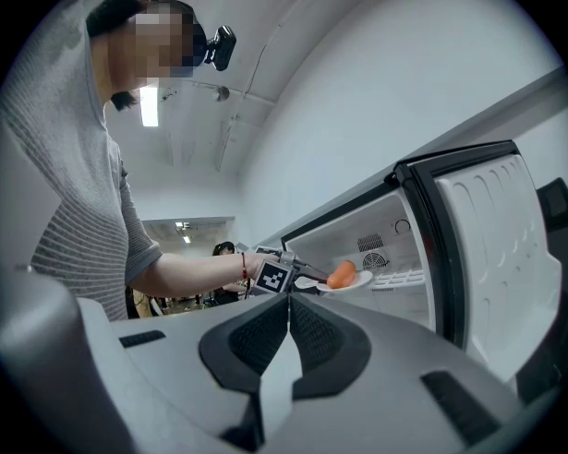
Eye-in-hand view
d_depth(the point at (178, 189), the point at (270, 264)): 6.4 ft
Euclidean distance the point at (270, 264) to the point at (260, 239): 6.2 ft
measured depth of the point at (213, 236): 15.7 ft
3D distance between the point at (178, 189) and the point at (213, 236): 9.4 ft
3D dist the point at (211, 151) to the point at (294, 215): 7.5 ft
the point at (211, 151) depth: 7.8 ft
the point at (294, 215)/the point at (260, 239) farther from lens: the point at (260, 239)
